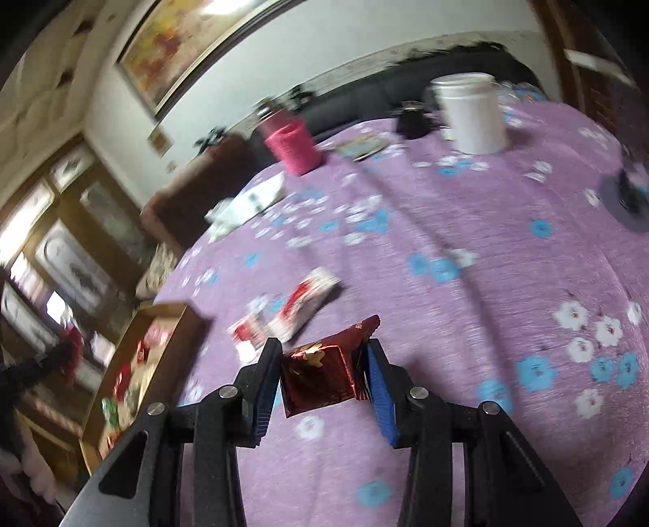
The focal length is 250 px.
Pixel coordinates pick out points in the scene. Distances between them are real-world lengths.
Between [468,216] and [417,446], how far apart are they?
0.211m

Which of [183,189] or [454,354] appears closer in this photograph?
[454,354]

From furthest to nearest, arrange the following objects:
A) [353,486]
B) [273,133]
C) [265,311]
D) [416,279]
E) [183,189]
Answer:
1. [183,189]
2. [273,133]
3. [265,311]
4. [416,279]
5. [353,486]

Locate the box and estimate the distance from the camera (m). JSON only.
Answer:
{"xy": [179, 337], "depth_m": 0.255}

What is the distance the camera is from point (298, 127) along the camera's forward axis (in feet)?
1.392

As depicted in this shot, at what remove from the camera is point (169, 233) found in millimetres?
1204

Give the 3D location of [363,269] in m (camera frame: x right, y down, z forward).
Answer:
(0.039, -0.010, 0.224)

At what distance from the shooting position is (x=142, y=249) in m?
2.680

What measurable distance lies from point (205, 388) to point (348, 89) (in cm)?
149.4

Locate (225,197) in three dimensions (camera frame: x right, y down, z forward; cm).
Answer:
(-63.7, -55.1, 151.8)

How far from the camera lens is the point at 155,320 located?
14.98 inches

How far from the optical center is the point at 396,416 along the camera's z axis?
0.070 meters

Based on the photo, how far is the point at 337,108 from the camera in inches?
45.08

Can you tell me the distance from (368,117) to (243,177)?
97.9 cm

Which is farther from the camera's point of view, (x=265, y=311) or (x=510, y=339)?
(x=265, y=311)

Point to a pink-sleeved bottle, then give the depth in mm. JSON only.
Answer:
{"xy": [292, 146], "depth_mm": 441}

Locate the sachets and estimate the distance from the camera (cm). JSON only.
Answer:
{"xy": [296, 312], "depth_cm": 21.4}

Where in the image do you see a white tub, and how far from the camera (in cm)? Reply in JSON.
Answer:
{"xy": [473, 114], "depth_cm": 21.0}

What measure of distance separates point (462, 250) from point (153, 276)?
241.9 cm

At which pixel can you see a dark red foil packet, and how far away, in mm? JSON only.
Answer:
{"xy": [329, 373], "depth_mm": 110}

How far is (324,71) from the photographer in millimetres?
1153

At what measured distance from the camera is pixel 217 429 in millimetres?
61
